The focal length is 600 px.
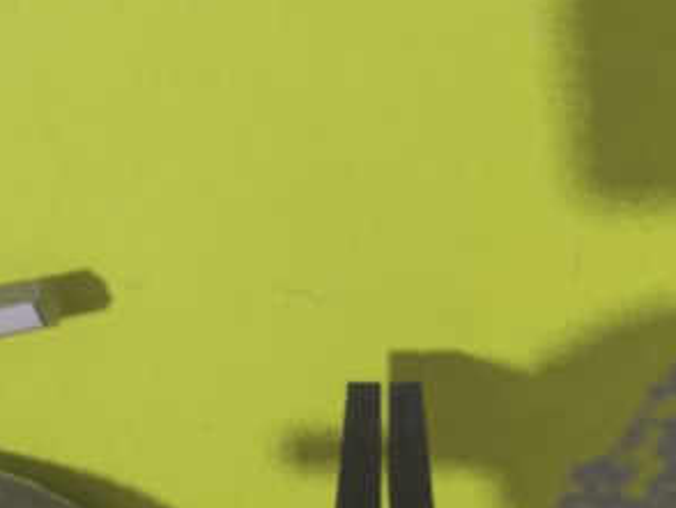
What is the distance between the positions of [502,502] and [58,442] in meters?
0.08

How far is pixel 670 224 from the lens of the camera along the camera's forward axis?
0.09 m

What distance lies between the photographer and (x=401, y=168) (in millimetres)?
88

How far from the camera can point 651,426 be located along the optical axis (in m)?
0.10

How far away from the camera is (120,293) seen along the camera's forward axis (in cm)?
9.7

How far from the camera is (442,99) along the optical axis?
0.08m

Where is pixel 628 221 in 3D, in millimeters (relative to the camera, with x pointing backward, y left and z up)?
(-90, -44, 5)

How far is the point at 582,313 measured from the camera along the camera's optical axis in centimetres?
9.6

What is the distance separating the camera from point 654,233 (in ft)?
0.30

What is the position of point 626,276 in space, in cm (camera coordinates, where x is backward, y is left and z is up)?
(-9.3, -4.6, -0.4)

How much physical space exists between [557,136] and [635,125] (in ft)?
0.04

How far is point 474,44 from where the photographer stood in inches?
3.21

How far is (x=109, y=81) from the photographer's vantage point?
0.09 metres

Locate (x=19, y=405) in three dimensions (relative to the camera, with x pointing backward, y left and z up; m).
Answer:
(-0.105, 0.054, -0.026)
